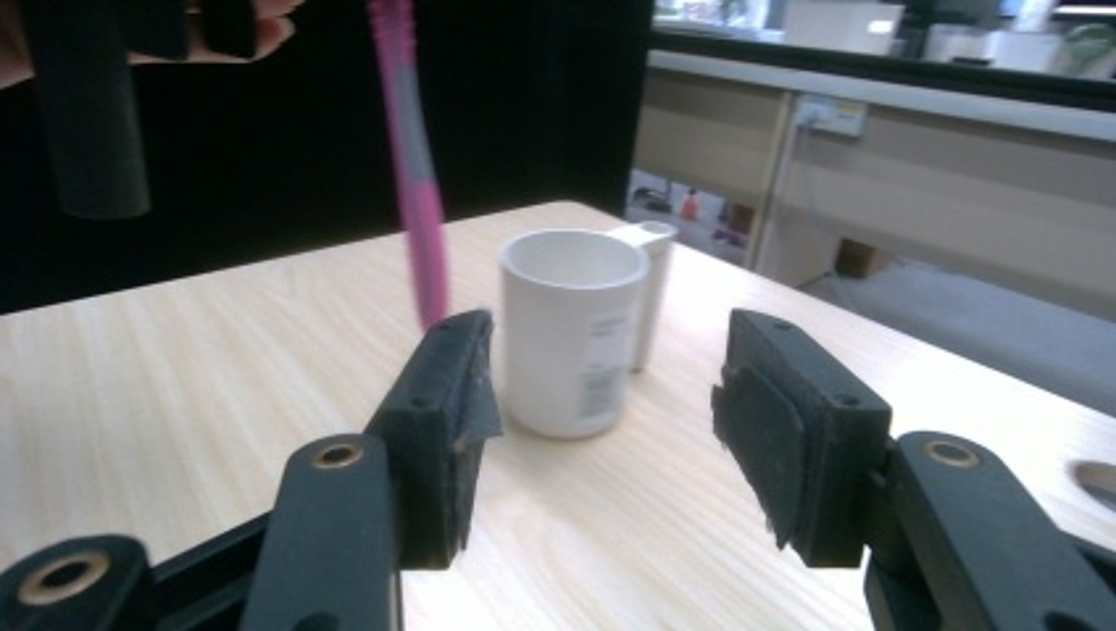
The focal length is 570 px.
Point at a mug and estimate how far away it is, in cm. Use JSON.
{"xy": [575, 327], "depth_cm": 27.8}
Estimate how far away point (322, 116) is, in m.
0.886
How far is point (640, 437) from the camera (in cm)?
32.5
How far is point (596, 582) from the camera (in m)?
0.241
